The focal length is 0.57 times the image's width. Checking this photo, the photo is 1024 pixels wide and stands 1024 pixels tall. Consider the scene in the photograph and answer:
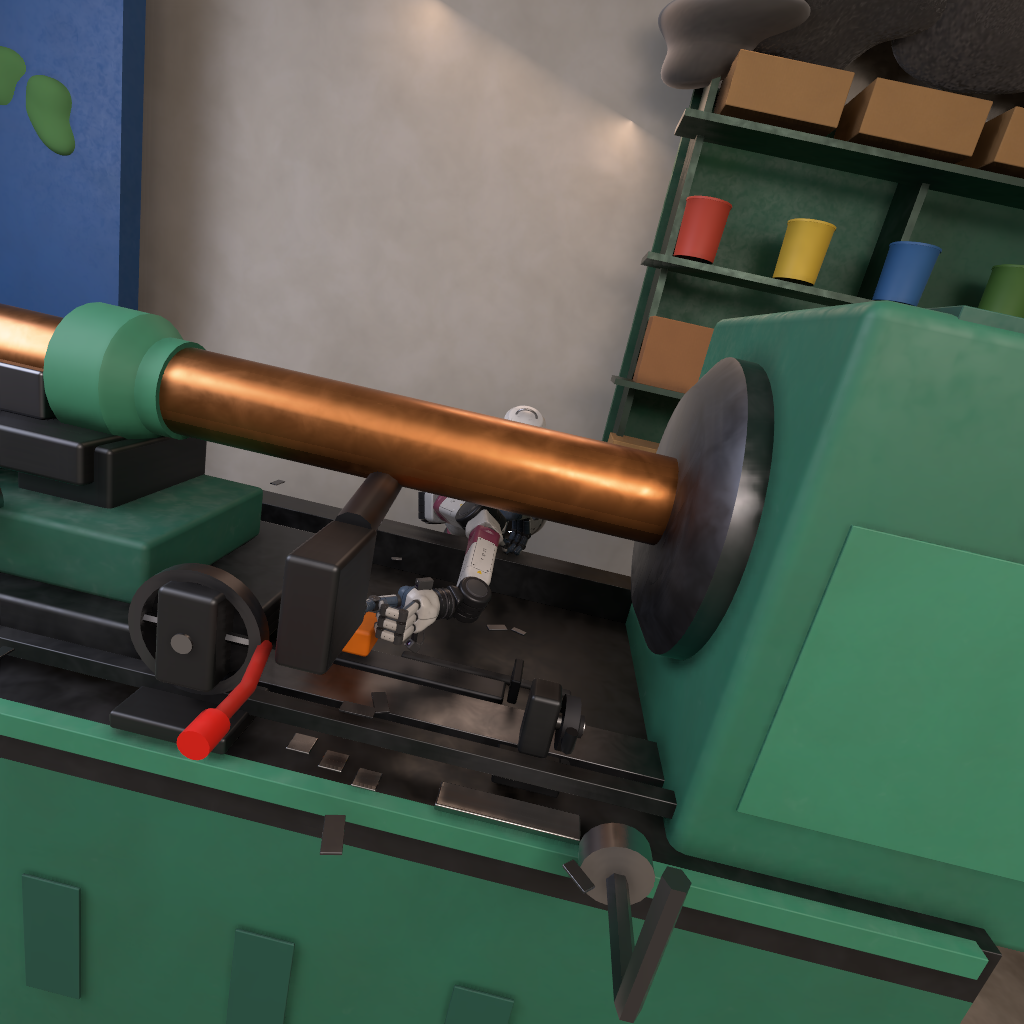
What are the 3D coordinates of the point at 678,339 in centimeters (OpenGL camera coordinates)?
(68.8, 71.3, -247.1)

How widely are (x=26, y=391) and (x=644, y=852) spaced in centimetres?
127.1

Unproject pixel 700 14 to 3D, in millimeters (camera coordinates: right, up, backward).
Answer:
(700, 1848, -2221)

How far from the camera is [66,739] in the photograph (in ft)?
2.900

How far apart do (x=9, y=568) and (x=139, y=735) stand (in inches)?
15.65

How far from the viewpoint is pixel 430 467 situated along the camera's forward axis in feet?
3.511

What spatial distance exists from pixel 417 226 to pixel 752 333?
7.542 ft

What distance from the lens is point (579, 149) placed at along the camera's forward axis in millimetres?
2761

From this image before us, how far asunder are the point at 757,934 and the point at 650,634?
0.461 meters

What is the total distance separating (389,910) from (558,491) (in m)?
0.726

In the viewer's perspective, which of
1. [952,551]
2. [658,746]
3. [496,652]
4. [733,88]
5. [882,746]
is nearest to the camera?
[952,551]

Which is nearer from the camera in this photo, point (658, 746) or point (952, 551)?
point (952, 551)

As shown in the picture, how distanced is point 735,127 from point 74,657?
258.7 centimetres

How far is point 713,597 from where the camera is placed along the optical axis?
888mm

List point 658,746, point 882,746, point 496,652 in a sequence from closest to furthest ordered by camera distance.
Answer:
1. point 882,746
2. point 658,746
3. point 496,652

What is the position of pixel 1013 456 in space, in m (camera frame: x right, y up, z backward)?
(0.589, 0.065, -0.702)

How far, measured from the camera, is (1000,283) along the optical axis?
2.365 m

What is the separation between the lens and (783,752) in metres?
0.834

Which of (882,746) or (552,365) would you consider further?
(552,365)

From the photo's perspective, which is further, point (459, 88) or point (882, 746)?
point (459, 88)

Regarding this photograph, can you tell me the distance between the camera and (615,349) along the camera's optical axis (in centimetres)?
299.2

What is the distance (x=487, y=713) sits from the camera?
106.9 centimetres

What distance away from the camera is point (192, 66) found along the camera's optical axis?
9.237ft
